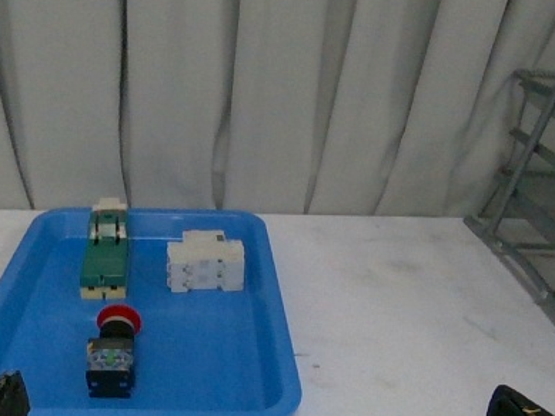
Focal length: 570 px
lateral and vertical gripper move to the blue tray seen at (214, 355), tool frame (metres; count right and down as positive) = [0.008, 0.252]
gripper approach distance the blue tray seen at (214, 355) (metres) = 0.312
